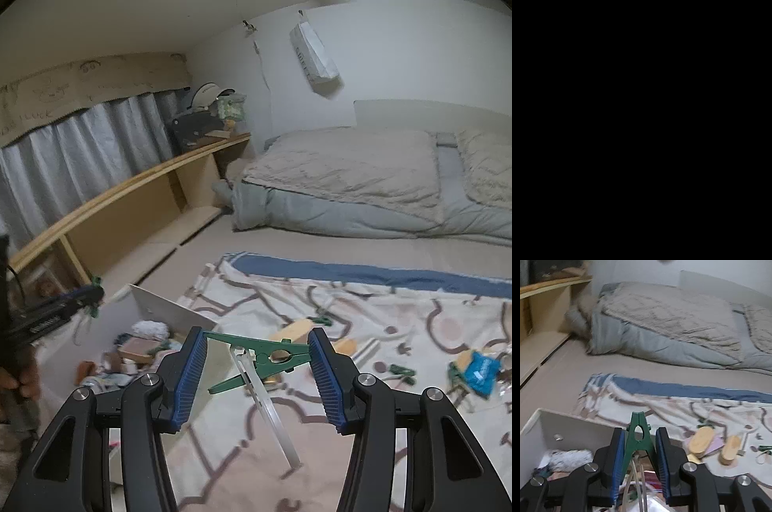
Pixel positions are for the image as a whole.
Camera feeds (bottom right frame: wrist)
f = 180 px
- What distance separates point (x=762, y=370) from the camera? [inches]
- 32.2 inches.
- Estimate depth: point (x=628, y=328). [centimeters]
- 71.6 centimeters.
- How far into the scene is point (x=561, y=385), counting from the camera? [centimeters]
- 53.7 centimeters.
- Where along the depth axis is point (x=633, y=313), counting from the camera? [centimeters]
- 72.3 centimeters.
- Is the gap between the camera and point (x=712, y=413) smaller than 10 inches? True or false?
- False.
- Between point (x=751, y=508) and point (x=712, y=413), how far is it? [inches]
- 18.8 inches.
